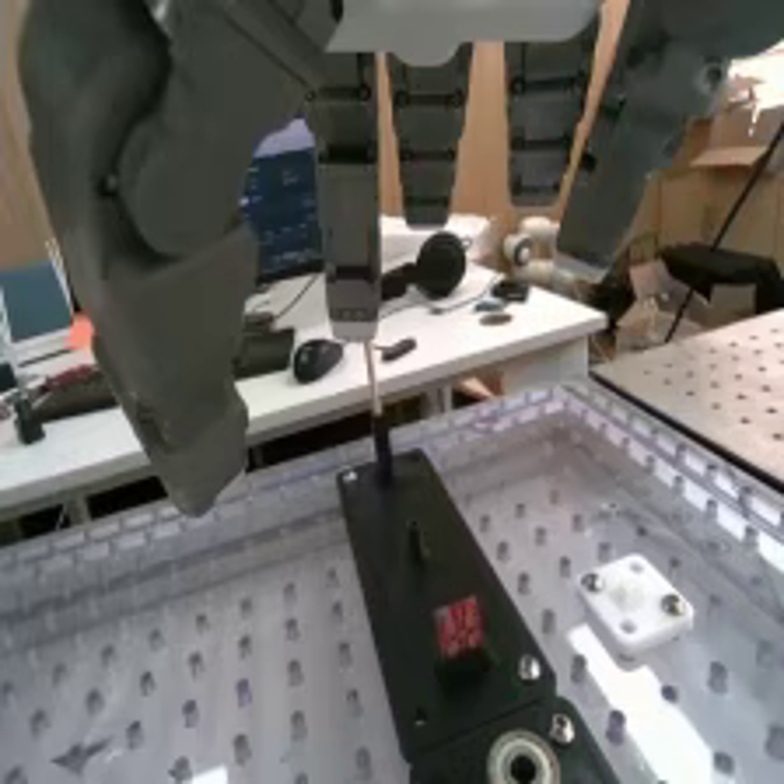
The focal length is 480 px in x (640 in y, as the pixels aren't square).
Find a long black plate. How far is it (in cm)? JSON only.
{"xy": [439, 579], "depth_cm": 26.1}
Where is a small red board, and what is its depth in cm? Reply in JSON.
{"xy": [460, 624], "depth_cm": 21.3}
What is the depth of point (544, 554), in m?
0.275
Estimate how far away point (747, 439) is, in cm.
33.7
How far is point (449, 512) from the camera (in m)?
0.305
